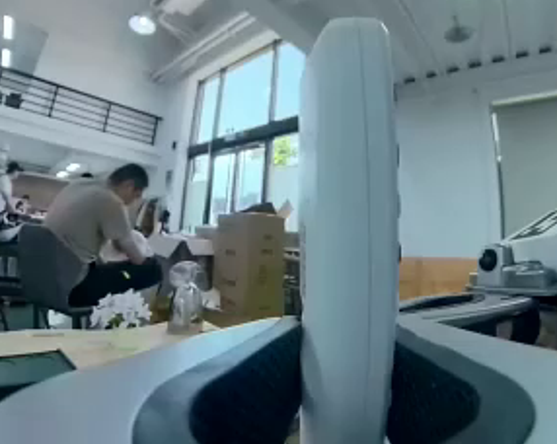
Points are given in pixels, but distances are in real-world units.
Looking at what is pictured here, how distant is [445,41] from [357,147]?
2.930m

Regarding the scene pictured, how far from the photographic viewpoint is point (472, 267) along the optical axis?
2442mm

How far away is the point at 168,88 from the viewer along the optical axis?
20.550ft

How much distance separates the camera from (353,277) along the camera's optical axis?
86 millimetres

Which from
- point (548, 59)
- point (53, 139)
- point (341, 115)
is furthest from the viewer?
point (53, 139)

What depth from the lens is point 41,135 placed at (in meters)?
4.564

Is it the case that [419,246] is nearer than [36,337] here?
No

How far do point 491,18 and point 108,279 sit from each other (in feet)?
10.631

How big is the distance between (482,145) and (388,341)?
3.176 meters

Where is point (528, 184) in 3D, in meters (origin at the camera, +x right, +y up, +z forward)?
(2.345, 0.276, 2.264)

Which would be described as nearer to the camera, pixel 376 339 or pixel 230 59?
pixel 376 339

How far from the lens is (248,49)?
490.7 centimetres

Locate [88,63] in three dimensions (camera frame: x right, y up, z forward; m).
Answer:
(-3.984, 3.152, 4.932)

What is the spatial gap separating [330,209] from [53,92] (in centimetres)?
675.3

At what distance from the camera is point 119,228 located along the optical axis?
4.776 ft

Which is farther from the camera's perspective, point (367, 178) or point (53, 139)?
point (53, 139)

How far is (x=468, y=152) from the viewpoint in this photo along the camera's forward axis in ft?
8.409

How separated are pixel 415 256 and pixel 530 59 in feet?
7.525

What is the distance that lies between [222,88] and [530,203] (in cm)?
537.7

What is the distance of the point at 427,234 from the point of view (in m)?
2.815

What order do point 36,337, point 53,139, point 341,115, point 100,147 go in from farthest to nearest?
point 100,147, point 53,139, point 36,337, point 341,115

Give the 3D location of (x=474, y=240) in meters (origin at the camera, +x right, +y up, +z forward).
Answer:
(1.845, -0.225, 2.524)

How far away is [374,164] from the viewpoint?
0.081 m
